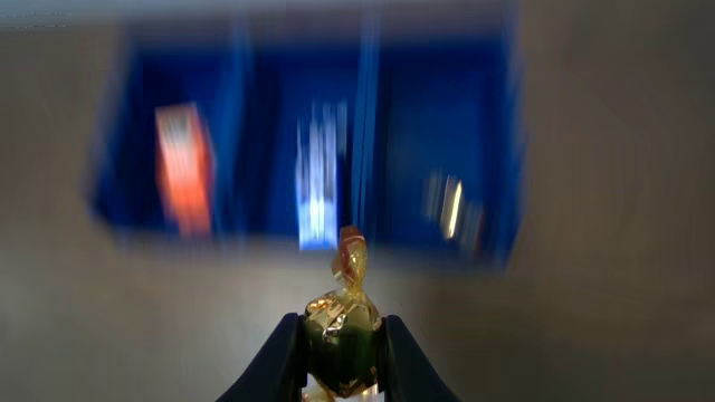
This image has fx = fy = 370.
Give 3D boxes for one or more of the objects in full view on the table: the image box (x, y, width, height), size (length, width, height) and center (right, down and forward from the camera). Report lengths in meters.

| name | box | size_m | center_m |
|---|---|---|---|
| blue divided tray | [93, 39, 151, 194] | [0.162, 0.109, 0.064] | [-0.136, -0.055, 0.298] |

